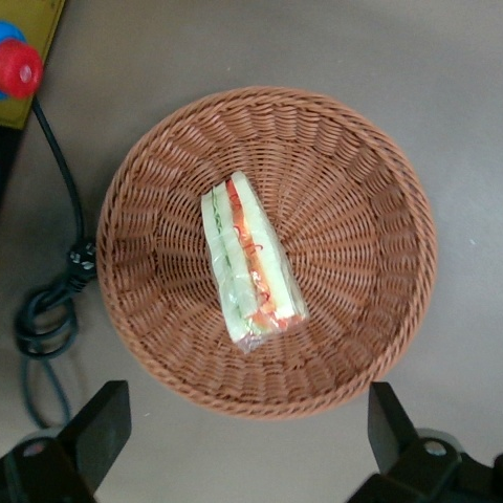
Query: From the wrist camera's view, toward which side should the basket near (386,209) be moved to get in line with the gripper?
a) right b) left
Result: b) left
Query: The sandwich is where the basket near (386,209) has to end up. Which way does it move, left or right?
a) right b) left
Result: b) left
